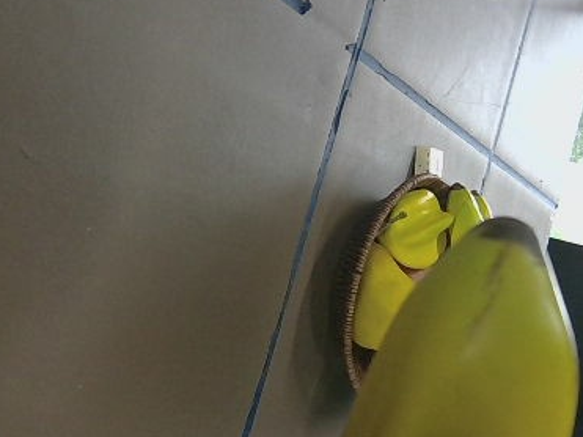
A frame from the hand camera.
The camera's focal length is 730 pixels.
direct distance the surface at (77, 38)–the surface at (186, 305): 0.207m.
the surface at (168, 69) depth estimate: 0.452m.
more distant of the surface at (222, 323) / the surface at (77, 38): The surface at (222, 323).
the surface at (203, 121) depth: 0.489m.
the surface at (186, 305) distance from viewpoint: 0.520m.
